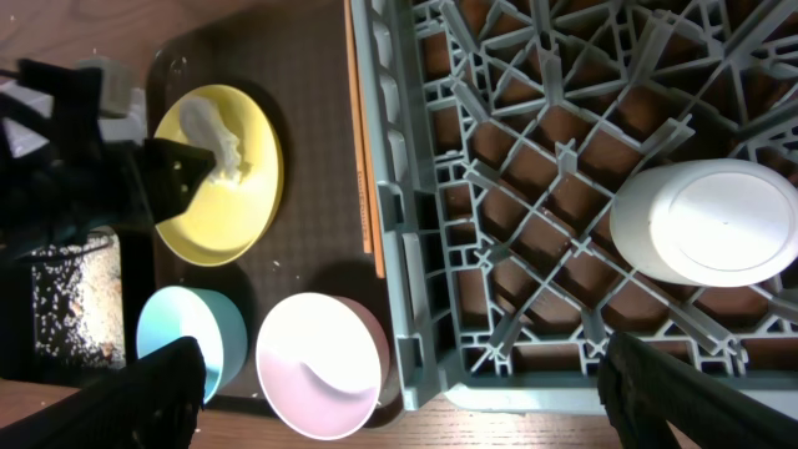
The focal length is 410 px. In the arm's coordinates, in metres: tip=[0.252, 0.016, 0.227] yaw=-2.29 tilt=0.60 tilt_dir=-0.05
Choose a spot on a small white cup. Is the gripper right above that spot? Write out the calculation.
Small white cup: pixel (722, 225)
Where the gripper would land: (515, 277)
Error right in the picture ≈ 0.100 m
Error up in the picture ≈ 0.037 m
Picture right, in the arm's axes = (cos(yaw), sin(yaw)) = (cos(-2.29), sin(-2.29)) = (-0.659, -0.752)
Picture up, in the arm's axes = (-sin(yaw), cos(yaw)) = (0.752, -0.659)
Move = error right * picture right + error up * picture up = 0.100 * (-0.659, -0.752) + 0.037 * (0.752, -0.659) = (-0.038, -0.100) m
Target = tip + move = (0.252, 0.016) + (-0.038, -0.100) = (0.214, -0.084) m
Distance to move = sqrt((-0.038)^2 + (-0.100)^2) = 0.107 m
Lined up (within 0.02 m)? 0.107 >= 0.02, so no
